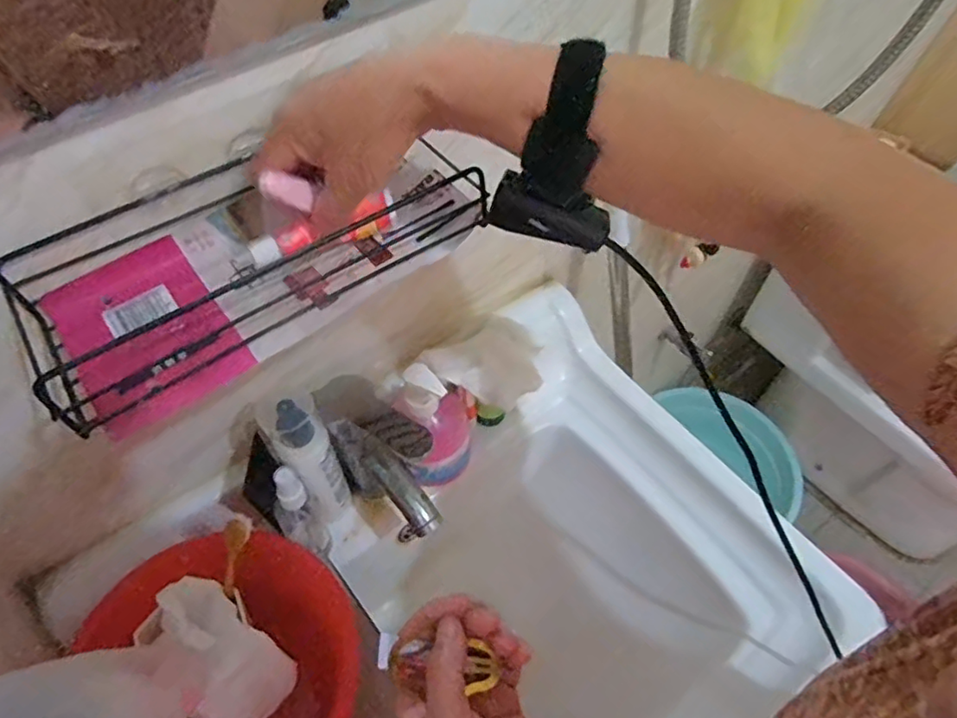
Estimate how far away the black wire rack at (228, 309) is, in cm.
35.6
